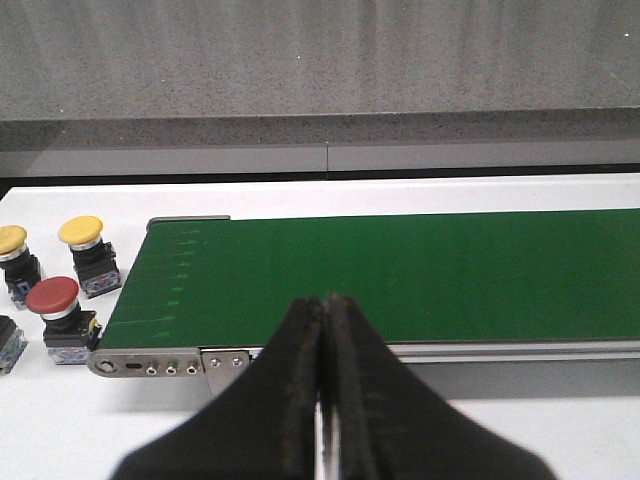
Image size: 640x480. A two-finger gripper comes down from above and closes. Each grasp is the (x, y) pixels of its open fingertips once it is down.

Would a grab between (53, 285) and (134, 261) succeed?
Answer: No

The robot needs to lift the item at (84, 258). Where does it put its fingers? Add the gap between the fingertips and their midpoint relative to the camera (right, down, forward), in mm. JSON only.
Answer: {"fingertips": [[57, 264], [122, 240]], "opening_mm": 59, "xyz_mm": [-220, 33, 472]}

